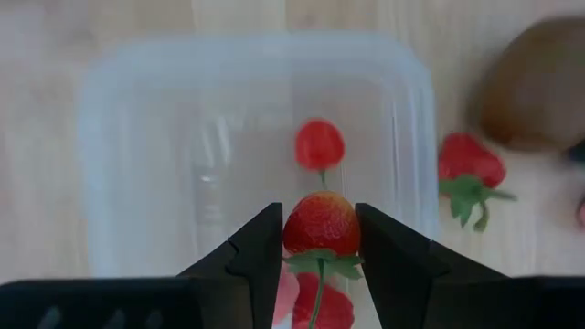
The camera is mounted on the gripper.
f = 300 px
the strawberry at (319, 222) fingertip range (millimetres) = 15
